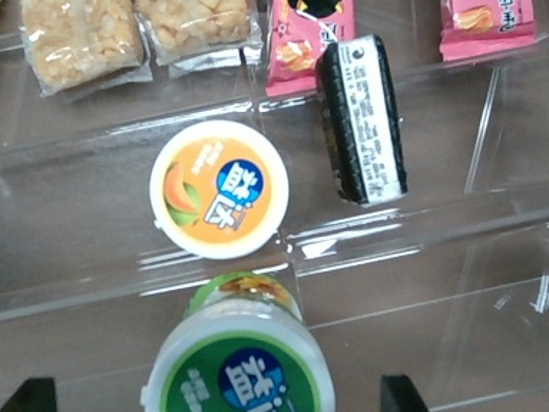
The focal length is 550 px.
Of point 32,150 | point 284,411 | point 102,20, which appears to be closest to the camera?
point 284,411

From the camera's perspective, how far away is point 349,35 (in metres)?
0.321

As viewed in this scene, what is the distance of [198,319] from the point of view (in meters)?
0.162

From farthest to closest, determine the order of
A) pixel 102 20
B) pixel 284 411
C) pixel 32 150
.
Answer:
pixel 32 150
pixel 102 20
pixel 284 411

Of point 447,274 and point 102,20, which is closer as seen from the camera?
point 102,20

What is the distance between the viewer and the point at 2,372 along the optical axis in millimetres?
384

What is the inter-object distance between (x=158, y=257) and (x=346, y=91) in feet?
0.656

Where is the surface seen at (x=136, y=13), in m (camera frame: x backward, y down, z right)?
(-0.341, -0.121, -0.087)

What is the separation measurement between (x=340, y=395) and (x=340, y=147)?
21.7 cm

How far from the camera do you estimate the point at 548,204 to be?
390 millimetres

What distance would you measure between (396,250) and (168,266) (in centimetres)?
16.0

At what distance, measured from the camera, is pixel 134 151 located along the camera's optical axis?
38.0cm

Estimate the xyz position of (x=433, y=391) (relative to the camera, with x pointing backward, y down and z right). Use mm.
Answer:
(-400, 132, 114)

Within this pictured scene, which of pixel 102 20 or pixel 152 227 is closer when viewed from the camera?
pixel 102 20

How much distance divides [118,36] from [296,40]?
0.347 ft

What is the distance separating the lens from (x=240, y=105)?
0.379 metres

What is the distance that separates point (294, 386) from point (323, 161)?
0.243 meters

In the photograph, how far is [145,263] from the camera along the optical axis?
38.5 centimetres

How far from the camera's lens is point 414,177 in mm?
392

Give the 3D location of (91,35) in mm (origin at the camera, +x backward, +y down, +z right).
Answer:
(-331, -104, -112)

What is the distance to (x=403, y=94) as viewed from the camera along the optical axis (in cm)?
38.9

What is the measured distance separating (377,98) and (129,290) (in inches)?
8.87

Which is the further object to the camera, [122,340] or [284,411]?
[122,340]
